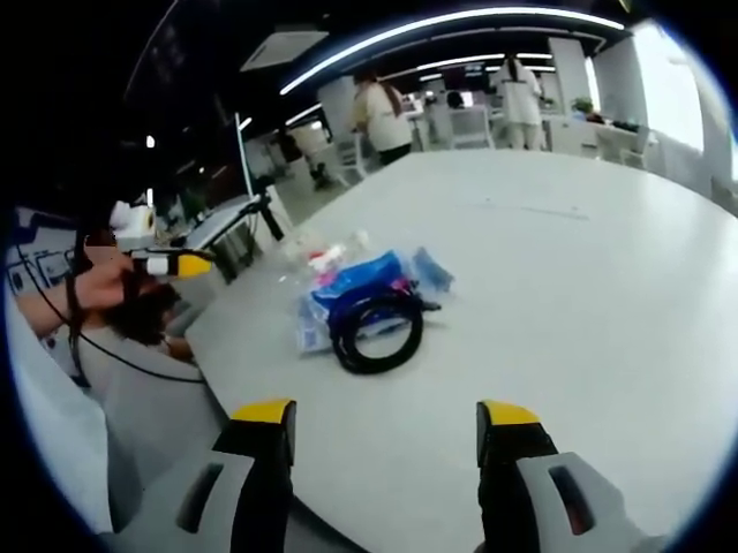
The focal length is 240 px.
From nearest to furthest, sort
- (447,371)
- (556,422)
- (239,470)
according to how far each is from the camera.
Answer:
1. (239,470)
2. (556,422)
3. (447,371)

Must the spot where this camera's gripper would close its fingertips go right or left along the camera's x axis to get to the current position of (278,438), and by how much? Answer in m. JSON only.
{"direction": "left", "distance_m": 0.049}

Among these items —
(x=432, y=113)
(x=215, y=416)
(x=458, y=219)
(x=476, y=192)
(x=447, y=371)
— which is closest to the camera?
(x=447, y=371)

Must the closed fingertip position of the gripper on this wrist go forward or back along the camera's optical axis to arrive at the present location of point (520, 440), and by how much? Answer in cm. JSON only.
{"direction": "back", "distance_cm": 6.2}

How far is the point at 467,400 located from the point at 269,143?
5224 mm

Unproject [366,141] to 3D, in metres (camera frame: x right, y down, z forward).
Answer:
(-0.128, -1.345, 1.958)

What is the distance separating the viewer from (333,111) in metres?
3.827

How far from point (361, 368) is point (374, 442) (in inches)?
3.26

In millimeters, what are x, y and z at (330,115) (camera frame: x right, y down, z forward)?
(-987, -3405, 3902)

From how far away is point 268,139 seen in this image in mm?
3828

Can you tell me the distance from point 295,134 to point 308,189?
121.9 centimetres

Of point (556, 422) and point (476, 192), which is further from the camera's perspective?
point (476, 192)

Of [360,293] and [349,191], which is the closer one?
[360,293]

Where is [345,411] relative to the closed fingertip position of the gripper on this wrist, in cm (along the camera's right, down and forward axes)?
(-4.6, 7.1, 9.4)

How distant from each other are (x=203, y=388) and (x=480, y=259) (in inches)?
19.05

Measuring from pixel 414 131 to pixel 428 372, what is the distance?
3787 mm

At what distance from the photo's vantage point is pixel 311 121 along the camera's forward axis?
3965mm

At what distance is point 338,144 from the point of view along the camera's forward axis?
152.96 inches

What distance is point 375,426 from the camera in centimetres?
20.2

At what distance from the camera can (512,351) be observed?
215 millimetres

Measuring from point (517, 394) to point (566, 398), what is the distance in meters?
0.051

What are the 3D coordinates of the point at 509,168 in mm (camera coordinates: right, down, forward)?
(394, -362, 607)

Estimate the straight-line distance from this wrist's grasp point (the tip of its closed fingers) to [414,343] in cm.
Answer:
12.2

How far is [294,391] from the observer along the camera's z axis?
10.11 inches

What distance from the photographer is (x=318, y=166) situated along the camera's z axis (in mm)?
3819

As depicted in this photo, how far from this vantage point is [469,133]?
207.2 centimetres
